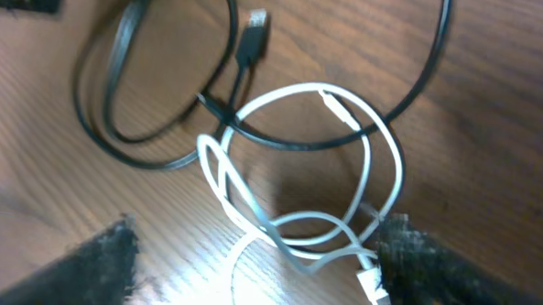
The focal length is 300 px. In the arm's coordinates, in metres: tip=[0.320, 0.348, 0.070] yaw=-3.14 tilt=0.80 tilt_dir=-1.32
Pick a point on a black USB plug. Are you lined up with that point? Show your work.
Black USB plug: at (251, 49)
Where the gripper would land if lowered straight down: (283, 247)
Error right in the picture ≈ -0.016 m
Error up in the picture ≈ 0.121 m
Picture right, in the arm's axes = (cos(yaw), sin(yaw)) = (cos(-3.14), sin(-3.14)) = (-1.000, -0.002)
Picture up, in the arm's axes = (-sin(yaw), cos(yaw)) = (0.002, -1.000)
Move = error right × picture right + error up × picture up = -0.016 × (-1.000, -0.002) + 0.121 × (0.002, -1.000) = (0.016, -0.121) m
Goal = tip + move = (0.320, 0.348) + (0.016, -0.121) = (0.336, 0.227) m
Distance to move = √(0.016² + (-0.121)²) = 0.122 m
Lined up (within 0.02 m)? 0.122 ≥ 0.02, so no
